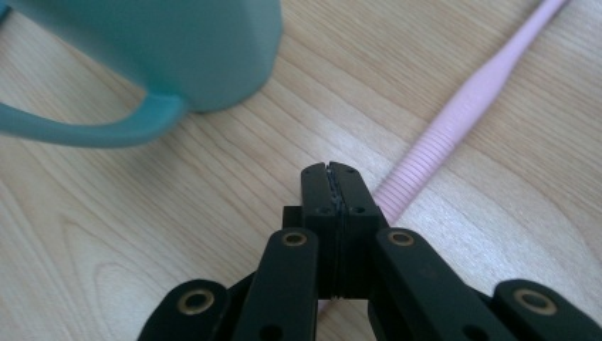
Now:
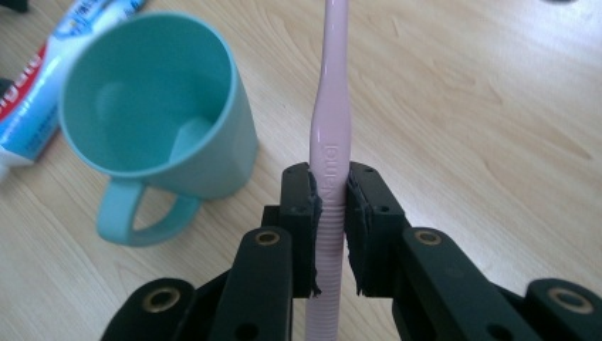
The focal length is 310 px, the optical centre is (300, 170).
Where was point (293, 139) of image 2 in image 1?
[339, 14]
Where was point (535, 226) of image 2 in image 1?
out of view
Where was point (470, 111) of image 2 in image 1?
out of view
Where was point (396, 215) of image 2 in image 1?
on the gripper
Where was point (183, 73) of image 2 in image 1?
out of view
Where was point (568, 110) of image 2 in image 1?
out of view
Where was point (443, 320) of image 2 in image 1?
on the gripper
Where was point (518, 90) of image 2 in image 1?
out of view
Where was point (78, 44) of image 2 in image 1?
out of view
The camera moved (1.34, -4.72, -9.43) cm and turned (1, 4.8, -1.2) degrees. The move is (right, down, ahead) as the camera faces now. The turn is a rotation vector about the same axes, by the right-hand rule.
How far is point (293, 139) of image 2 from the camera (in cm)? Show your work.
Same point in image 1: (339, 14)
Lens distortion: small
With the camera's turn undone = (339, 14) rotated by (-1, -4.8, 1.2) degrees = (316, 22)
Parallax in y = 22 − 139 = -117 px
Pixels from centre = 22 − 170 = -148 px
Depth = (focal length × move down − pixels from centre × move ahead) ÷ parallax = (310 × (-4.72) − (-148) × (-9.43)) ÷ (-117) = (-1463.2 − 1395.64) ÷ (-117) = -2858.84 ÷ (-117) = 24.4 cm
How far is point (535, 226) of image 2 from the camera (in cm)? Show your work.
Same point in image 1: out of view, so can't triangulate
Estimated depth ≈ 21.4 cm
